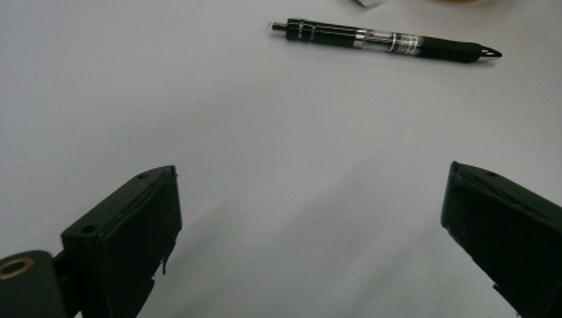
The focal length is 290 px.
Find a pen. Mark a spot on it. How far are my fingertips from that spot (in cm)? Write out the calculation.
Where the fingertips would meet: pixel (305, 178), depth ≈ 11.4 cm
Pen: pixel (302, 29), depth ≈ 17.8 cm
Ahead = object depth − fingertip depth = 17.8 − 11.4 = 6.4 cm
Right of the fingertips ≈ 0.4 cm
Down from the fingertips ≈ -8.8 cm
Straight-line distance = √(ahead² + right² + down²) = √(6.4² + 0.4² + (-8.8)²) = 10.9 cm
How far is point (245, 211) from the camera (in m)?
0.123
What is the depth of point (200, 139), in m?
0.140
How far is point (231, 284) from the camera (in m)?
0.108
